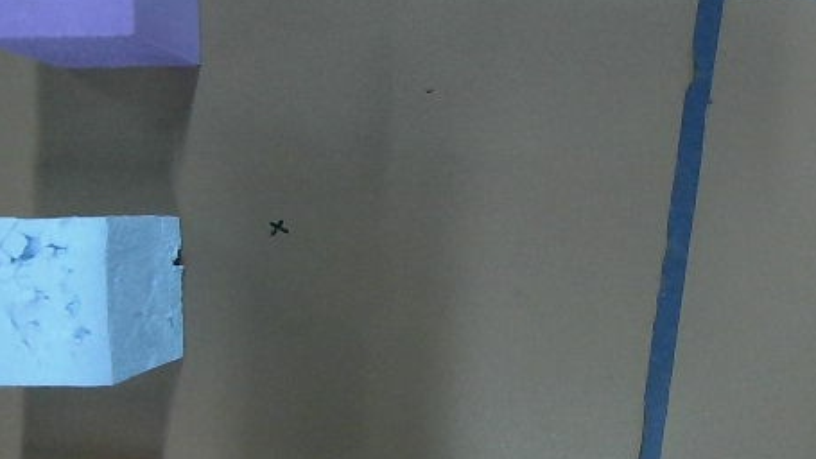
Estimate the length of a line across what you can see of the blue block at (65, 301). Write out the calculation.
Actual size ≈ 5.8 cm
Endpoints: (65, 219), (65, 384)
Size in pixels = 384 − 219 = 165 px
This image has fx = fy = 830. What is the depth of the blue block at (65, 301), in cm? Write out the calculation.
Distance = focal length × actual size / size in pixels = 830 × 5.8 / 165 = 29.2 cm
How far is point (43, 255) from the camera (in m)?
0.292
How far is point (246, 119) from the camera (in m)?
0.347
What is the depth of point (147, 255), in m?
0.322
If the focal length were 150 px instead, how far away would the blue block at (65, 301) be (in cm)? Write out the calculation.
Distance = focal length × actual size / size in pixels = 150 × 5.8 / 165 = 5.3 cm
